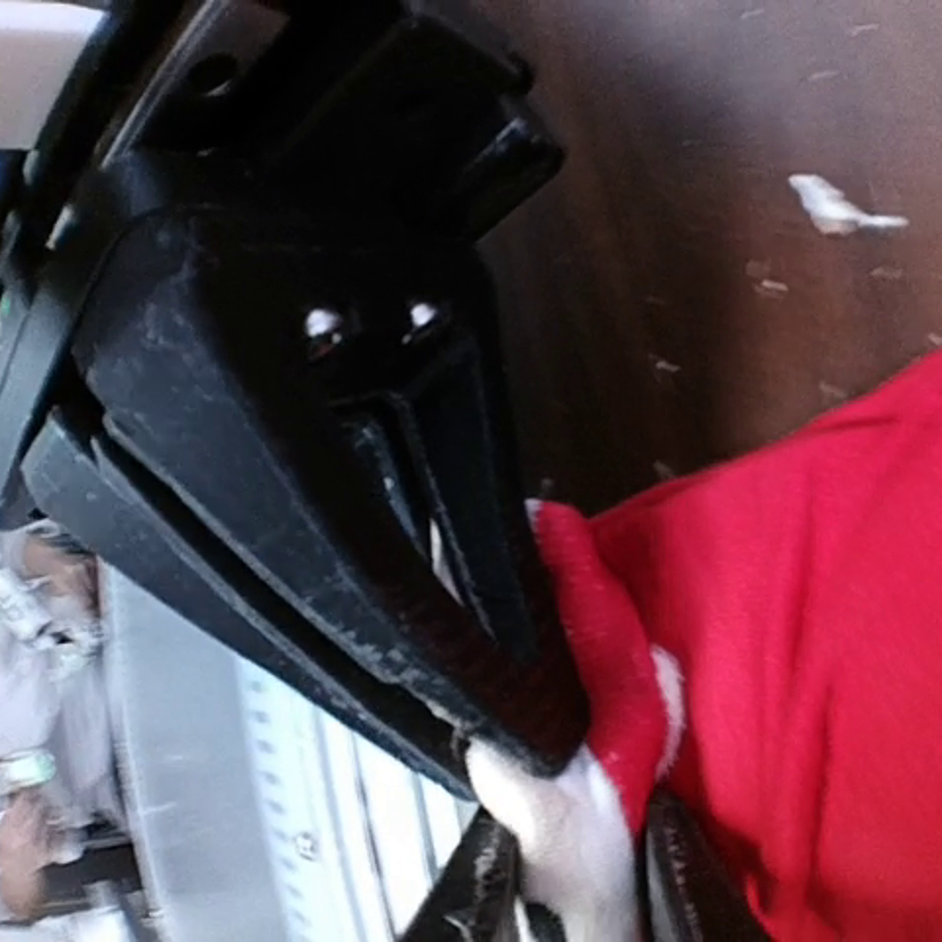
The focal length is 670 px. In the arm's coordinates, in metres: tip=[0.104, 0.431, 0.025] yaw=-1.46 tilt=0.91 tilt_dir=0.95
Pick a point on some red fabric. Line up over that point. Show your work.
Red fabric: pixel (919, 607)
Where the gripper would land: (633, 801)
Error right in the image ≈ 0.049 m
Error up in the image ≈ 0.034 m
Image right, in the arm's axes = (cos(yaw), sin(yaw)) = (cos(-1.46), sin(-1.46)) = (0.111, -0.994)
Image up, in the arm's axes = (-sin(yaw), cos(yaw)) = (0.994, 0.111)
Move = error right * image right + error up * image up = 0.049 * (0.111, -0.994) + 0.034 * (0.994, 0.111) = (0.039, -0.045) m
New position = tip + move = (0.104, 0.431) + (0.039, -0.045) = (0.143, 0.386) m
Length of the move = sqrt(0.039^2 + (-0.045)^2) = 0.060 m
Lined up before moving (within 0.02 m)? 0.060 >= 0.02, so no
